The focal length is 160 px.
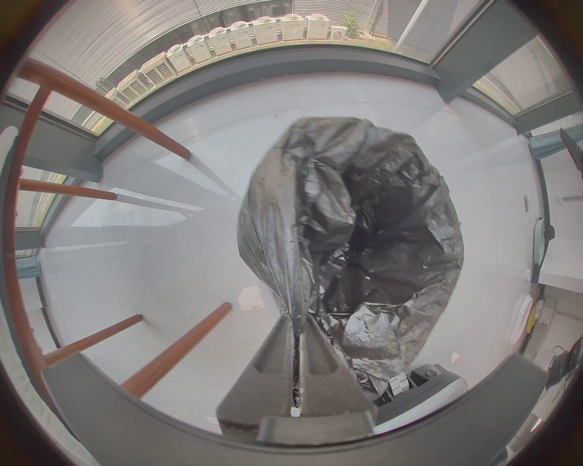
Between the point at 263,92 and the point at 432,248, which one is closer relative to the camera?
the point at 432,248

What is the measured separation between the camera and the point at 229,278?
0.362 meters

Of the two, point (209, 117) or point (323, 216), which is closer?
point (323, 216)

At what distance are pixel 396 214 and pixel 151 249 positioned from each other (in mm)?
554

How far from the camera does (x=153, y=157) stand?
1.132ft

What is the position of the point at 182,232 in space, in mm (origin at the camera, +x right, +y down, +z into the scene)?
(-277, -2, 356)

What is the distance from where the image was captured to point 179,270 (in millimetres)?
360

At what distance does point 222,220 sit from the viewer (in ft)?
1.169

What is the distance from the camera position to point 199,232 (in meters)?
0.357

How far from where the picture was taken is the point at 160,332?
366 mm

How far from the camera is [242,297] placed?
0.364 m

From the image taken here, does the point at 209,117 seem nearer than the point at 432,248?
No

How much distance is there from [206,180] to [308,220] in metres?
0.352

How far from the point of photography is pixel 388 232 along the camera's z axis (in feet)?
0.567

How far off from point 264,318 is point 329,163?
0.383 meters

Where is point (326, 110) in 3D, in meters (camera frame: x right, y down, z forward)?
(0.096, -0.331, 0.350)

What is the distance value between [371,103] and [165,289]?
2.642 ft

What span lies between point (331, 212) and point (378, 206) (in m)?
0.096

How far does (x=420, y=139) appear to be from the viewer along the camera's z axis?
35.7 centimetres

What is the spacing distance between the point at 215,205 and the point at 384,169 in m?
0.352

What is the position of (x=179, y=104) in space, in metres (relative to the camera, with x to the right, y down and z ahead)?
(-0.332, -0.384, 0.323)
